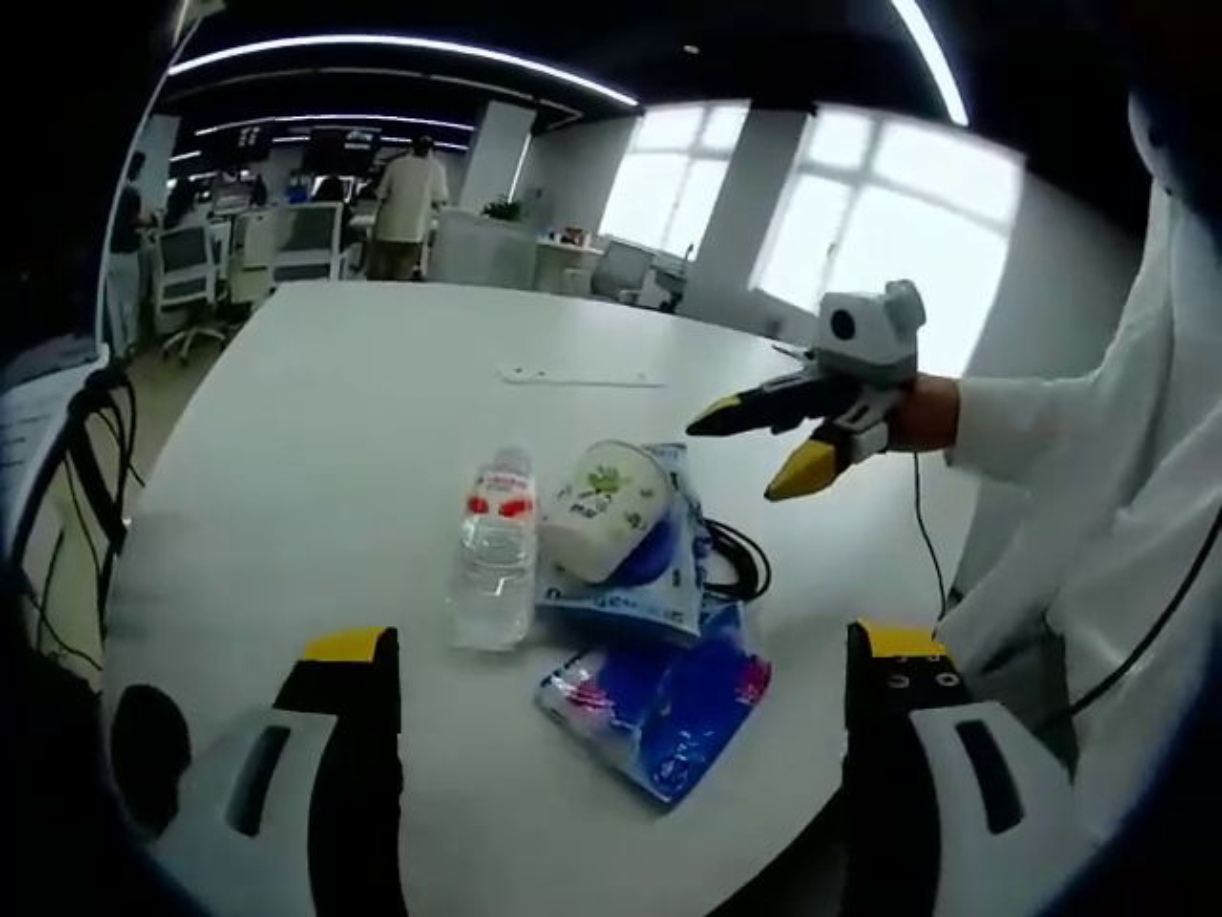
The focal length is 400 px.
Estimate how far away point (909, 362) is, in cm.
23.7
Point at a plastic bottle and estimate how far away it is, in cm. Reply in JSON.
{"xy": [493, 572], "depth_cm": 21.0}
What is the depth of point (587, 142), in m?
4.345
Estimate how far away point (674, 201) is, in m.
3.372
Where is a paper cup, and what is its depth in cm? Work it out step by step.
Position in the image: (617, 495)
Endpoints: (568, 570), (644, 453)
Span in the image = sqrt((644 - 568)^2 + (570 - 453)^2) = 140 px
Physical span ≈ 9.3 cm
Distance = focal length * physical span / span in the image = 400 * 9.3 / 140 = 26.6 cm
